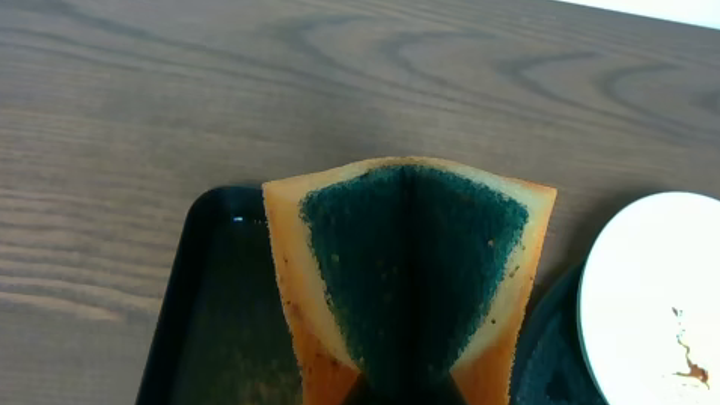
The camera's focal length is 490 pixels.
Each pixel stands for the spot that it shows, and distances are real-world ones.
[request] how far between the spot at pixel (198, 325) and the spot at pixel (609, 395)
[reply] 25.1 centimeters.
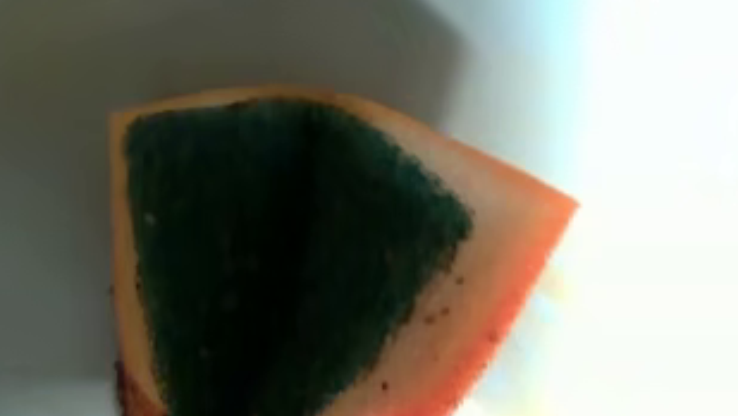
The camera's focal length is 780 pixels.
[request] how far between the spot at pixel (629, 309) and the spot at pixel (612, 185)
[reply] 2.1 centimeters.
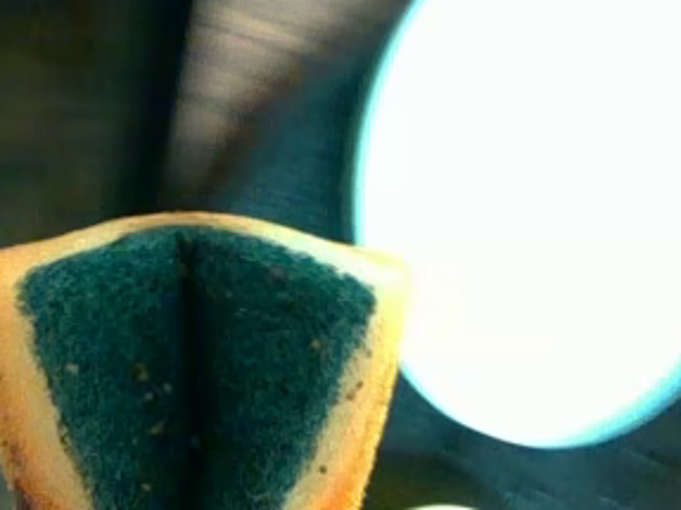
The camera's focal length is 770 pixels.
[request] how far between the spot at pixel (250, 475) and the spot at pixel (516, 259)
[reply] 23.4 centimeters.
